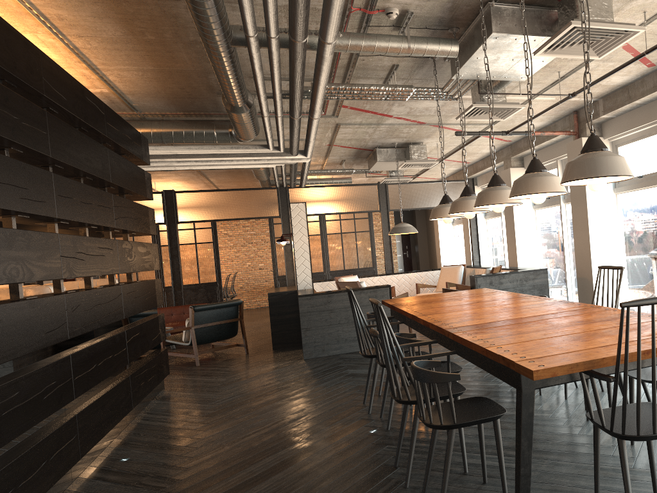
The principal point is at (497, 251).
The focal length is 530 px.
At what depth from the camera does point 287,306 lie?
783 cm

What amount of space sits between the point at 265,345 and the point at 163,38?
5146 millimetres

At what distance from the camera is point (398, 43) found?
4.14 meters

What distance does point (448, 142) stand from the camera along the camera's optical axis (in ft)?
30.8

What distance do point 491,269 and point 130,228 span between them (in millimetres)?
4695

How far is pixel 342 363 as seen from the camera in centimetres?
635

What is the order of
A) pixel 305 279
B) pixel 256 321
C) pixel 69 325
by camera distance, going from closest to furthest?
pixel 69 325, pixel 305 279, pixel 256 321

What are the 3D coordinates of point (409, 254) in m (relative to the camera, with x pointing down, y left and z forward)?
(0.09, 3.14, 18.88)

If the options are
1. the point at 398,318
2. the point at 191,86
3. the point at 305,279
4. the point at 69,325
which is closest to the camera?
the point at 69,325

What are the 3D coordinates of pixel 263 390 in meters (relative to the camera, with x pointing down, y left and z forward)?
(1.40, 2.35, 5.37)

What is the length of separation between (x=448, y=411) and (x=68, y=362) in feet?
8.35

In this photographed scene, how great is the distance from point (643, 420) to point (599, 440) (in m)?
0.24

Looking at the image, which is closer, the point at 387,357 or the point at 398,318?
the point at 387,357

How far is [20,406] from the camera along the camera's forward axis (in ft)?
9.01

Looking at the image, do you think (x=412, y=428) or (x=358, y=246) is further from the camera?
(x=358, y=246)

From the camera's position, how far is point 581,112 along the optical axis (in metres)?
7.76

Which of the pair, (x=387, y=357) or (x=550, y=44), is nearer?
(x=387, y=357)

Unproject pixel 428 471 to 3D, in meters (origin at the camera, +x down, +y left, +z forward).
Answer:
(1.14, 0.35, 2.77)

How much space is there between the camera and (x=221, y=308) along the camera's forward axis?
7.37 metres

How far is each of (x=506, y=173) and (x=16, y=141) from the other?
8033 millimetres

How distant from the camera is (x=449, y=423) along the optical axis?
2514 millimetres

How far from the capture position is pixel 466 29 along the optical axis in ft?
14.8

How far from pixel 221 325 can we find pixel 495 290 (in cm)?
425
